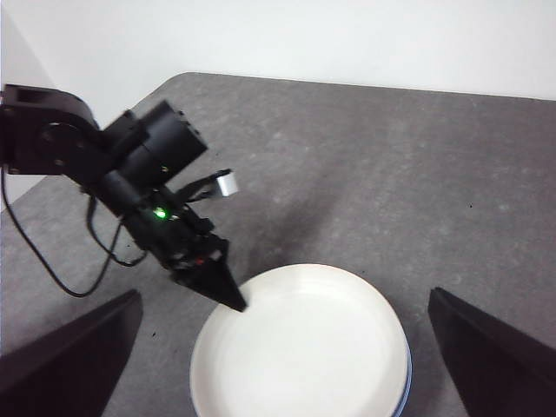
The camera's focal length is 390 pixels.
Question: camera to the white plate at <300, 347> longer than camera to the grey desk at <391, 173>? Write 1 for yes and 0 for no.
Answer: 0

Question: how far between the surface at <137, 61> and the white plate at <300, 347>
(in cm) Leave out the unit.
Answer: 97.9

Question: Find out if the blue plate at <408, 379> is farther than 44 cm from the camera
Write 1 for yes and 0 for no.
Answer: 0

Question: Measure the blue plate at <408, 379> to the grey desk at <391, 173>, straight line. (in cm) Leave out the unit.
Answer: 35.0

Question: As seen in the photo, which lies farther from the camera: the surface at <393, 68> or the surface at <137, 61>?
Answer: surface at <137, 61>

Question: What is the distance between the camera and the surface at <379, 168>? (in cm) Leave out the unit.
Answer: 63.3

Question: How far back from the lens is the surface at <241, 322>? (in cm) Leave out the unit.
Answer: 43.5

